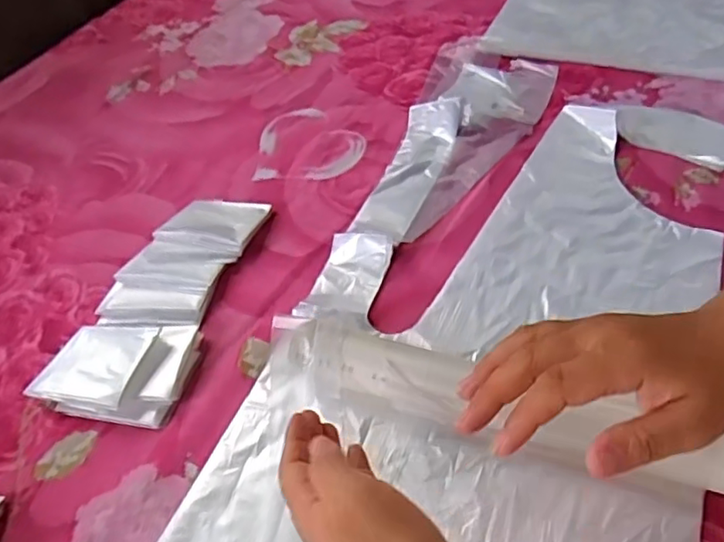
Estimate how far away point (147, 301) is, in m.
0.478
